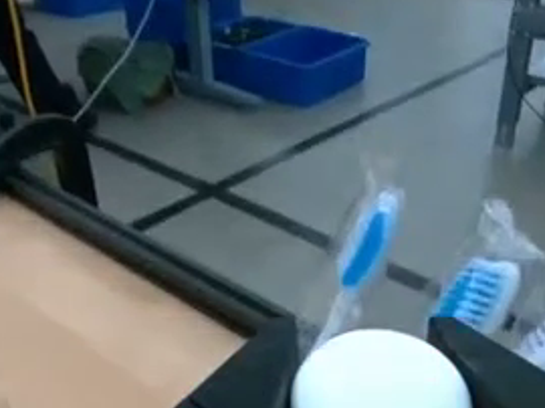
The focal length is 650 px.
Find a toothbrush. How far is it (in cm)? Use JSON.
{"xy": [481, 291], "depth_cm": 16.9}
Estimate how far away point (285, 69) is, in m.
2.881
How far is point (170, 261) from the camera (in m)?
0.435
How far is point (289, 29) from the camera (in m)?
3.150
